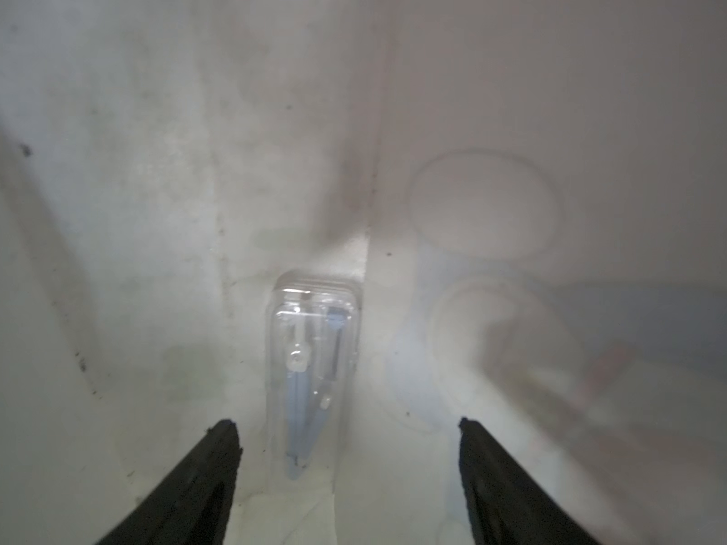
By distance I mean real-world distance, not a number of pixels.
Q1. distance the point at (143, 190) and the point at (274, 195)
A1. 50 millimetres

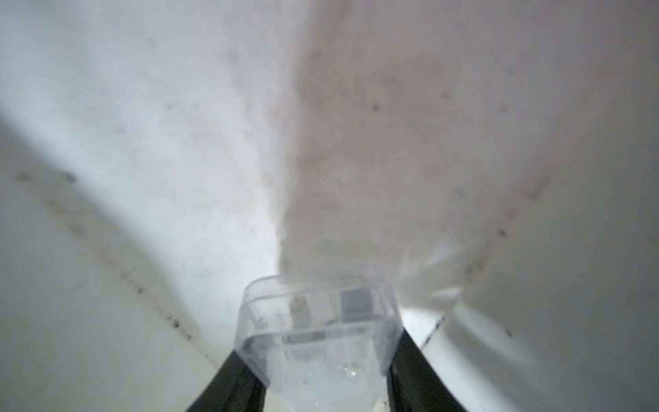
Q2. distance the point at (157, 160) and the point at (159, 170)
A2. 4 millimetres

